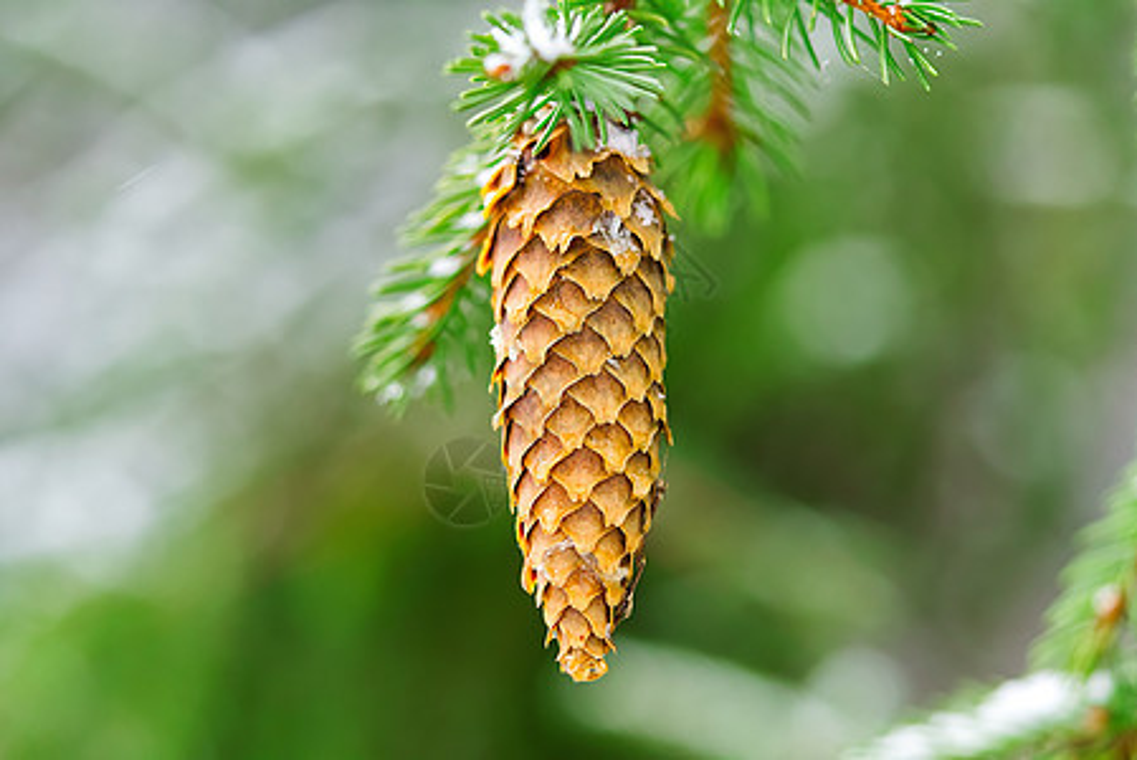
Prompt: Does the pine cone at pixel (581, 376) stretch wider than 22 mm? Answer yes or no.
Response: yes

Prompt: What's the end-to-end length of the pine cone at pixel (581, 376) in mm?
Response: approximately 118 mm

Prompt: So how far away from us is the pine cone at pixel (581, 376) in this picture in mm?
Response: approximately 361 mm

